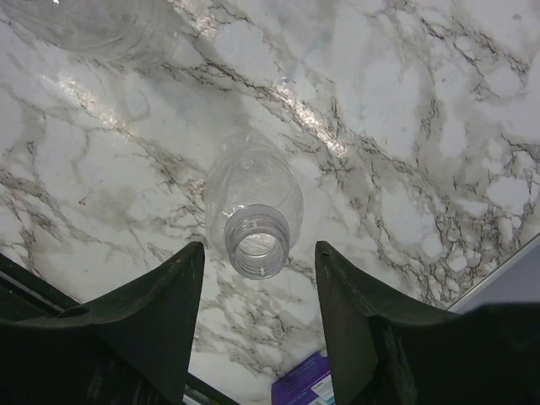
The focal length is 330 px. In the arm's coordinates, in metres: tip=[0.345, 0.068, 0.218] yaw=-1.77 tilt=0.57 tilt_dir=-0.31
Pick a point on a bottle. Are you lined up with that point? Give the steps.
Bottle: at (116, 24)
Spot straight below the gripper: (251, 163)
Offset right in the picture ≈ -0.067 m
Offset up in the picture ≈ 0.100 m
Picture right, in the arm's axes = (cos(yaw), sin(yaw)) = (cos(-1.77), sin(-1.77)) = (-0.198, -0.980)
Picture up, in the arm's axes = (-sin(yaw), cos(yaw)) = (0.980, -0.198)
Move = offset right · picture right + offset up · picture up = -0.067 · (-0.198, -0.980) + 0.100 · (0.980, -0.198) = (0.111, 0.046) m
Target = tip + move = (0.345, 0.068) + (0.111, 0.046) = (0.456, 0.114) m
Length of the move = √(0.111² + 0.046²) = 0.120 m
Lined up (within 0.02 m)? 0.120 ≥ 0.02, so no
